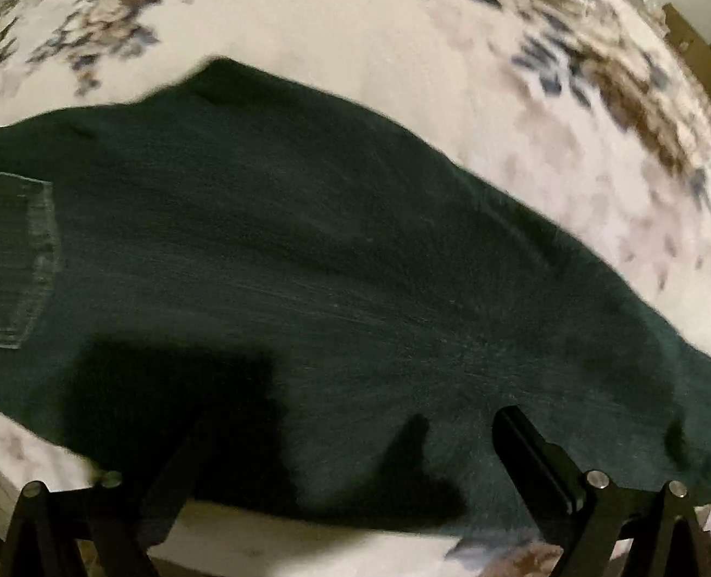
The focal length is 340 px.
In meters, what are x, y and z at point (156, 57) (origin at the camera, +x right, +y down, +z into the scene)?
(-0.110, -0.132, 0.126)

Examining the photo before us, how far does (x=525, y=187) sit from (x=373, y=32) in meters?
0.12

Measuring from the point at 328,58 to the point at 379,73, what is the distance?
2.6 centimetres

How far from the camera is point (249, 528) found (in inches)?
4.50

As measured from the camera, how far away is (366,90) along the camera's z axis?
0.14 metres

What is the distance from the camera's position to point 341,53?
0.14m

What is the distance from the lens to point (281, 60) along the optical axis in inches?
5.24

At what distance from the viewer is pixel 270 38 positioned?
133mm

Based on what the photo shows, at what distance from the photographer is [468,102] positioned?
0.469ft

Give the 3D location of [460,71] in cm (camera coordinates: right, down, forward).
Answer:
(5.6, -11.7, 14.3)

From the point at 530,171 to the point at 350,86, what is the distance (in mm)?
102

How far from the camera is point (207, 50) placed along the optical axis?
5.10 inches

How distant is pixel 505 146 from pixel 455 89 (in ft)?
0.13

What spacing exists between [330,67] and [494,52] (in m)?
0.10

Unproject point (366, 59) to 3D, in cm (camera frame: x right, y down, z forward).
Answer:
(0.6, -11.5, 13.7)

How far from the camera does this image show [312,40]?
136mm

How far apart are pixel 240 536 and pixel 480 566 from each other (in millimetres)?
136

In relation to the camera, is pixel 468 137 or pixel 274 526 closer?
pixel 274 526

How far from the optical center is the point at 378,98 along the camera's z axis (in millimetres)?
136
